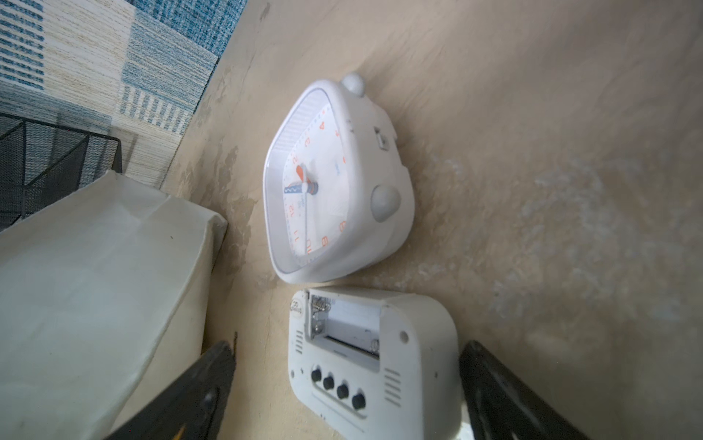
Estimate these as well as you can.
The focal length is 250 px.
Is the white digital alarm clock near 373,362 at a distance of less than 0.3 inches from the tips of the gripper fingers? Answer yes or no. No
